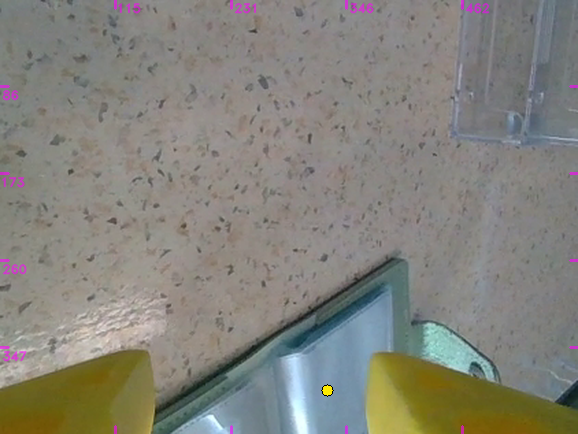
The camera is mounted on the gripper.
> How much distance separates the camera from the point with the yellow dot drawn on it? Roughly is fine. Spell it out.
eight inches
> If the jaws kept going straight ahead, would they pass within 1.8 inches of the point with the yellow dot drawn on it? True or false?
false
